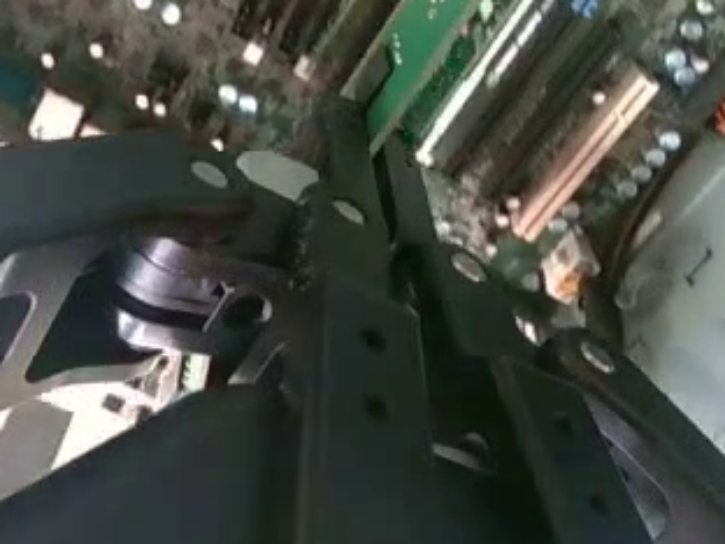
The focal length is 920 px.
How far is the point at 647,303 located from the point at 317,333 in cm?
31.1

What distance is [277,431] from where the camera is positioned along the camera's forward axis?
0.087m

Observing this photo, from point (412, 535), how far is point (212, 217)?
5.1 cm

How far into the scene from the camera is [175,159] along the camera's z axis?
0.116 meters

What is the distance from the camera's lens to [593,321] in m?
0.386

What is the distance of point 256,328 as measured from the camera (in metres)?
0.117

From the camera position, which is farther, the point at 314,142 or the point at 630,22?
the point at 630,22

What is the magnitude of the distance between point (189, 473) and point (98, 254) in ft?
0.117

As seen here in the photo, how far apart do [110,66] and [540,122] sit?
18.1 centimetres

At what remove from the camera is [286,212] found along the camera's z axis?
0.421 feet

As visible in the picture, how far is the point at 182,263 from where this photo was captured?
0.363ft

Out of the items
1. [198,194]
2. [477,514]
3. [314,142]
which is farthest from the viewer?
[314,142]

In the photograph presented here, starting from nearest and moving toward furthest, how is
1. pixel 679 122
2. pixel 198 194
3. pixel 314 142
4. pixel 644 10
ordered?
1. pixel 198 194
2. pixel 314 142
3. pixel 644 10
4. pixel 679 122

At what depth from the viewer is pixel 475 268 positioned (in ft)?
0.439

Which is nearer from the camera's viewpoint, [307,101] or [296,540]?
[296,540]

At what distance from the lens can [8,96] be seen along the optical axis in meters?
0.376

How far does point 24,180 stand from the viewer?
0.096 m

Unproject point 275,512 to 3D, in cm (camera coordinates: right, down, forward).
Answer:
(-0.7, 1.9, 7.6)

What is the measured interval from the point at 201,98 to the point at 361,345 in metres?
0.311

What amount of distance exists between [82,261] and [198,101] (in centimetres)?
29.8

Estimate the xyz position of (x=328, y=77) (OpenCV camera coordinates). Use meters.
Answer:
(-0.014, -0.081, 0.378)

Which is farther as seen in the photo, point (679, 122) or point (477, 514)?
point (679, 122)

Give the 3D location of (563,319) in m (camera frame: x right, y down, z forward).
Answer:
(0.091, 0.021, 0.434)
